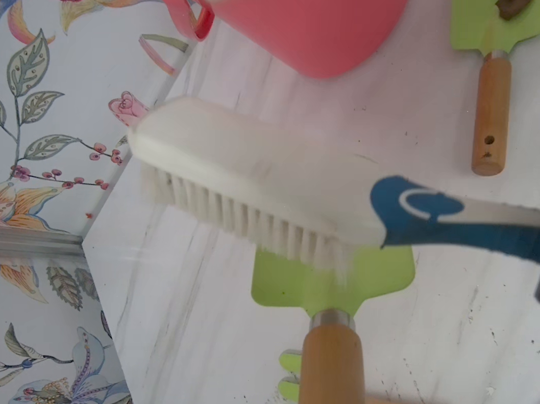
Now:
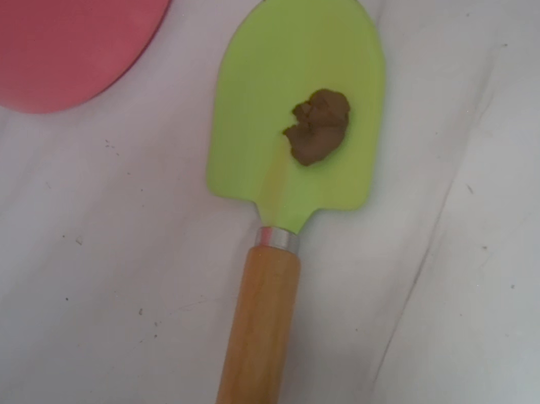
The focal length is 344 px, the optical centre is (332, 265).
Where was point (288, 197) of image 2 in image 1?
[499, 39]
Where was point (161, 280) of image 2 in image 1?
[419, 112]
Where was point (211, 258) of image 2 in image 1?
[450, 90]
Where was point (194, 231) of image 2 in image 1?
[438, 79]
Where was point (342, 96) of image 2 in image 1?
out of view
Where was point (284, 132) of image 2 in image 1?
[495, 4]
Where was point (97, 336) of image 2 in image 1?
[382, 152]
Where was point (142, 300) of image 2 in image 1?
[408, 125]
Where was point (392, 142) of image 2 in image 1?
out of view
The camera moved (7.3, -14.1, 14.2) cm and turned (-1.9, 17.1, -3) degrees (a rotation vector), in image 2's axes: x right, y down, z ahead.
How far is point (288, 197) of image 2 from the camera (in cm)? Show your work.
Match in image 1: (499, 39)
Lens distortion: small, but non-square pixels can throw off triangulation
Depth by eye ≈ 14.4 cm
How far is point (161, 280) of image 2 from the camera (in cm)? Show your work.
Match in image 1: (419, 112)
Lens distortion: small, but non-square pixels can throw off triangulation
Depth by eye ≈ 16.4 cm
